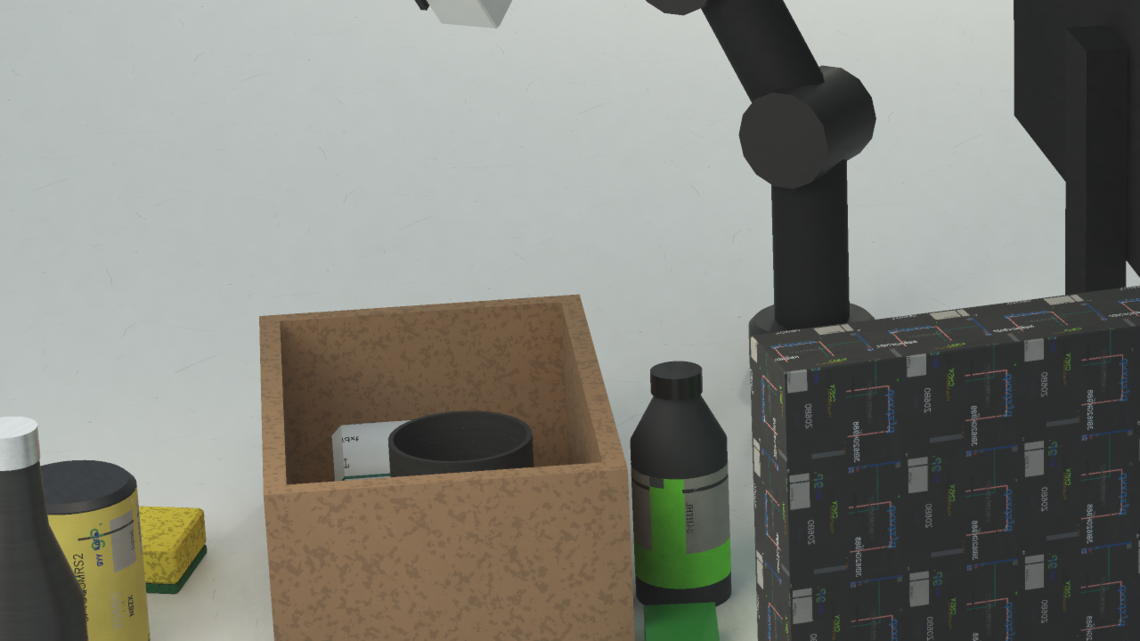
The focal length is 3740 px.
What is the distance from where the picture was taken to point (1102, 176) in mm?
2251

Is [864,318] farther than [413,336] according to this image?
Yes

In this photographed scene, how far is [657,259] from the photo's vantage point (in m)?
2.773

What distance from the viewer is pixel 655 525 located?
2.150 m

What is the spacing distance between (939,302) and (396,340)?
1.637 feet

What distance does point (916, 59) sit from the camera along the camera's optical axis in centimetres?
326.3

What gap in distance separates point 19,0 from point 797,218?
132.7cm

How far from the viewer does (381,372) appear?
7.638ft

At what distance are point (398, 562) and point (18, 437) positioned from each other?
30.0 centimetres

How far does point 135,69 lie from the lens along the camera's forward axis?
333.9cm

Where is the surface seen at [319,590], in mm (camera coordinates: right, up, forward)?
(-138, -149, 2062)

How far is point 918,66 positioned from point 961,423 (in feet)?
5.024

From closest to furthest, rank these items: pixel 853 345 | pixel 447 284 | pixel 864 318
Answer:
1. pixel 853 345
2. pixel 864 318
3. pixel 447 284

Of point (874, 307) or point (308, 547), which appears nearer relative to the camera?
point (308, 547)

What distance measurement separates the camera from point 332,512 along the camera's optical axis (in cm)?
204.7

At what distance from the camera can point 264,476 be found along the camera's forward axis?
2.066 meters

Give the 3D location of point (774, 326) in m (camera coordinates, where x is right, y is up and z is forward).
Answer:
(0.138, -0.004, 2.518)

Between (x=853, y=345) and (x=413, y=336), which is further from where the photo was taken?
(x=413, y=336)

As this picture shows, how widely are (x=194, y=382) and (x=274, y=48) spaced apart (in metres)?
0.873

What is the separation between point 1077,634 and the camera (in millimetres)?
1790

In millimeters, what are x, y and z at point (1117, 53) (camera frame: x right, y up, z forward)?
(326, 159, 2227)

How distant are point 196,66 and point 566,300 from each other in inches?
42.91

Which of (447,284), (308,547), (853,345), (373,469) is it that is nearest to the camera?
(853,345)
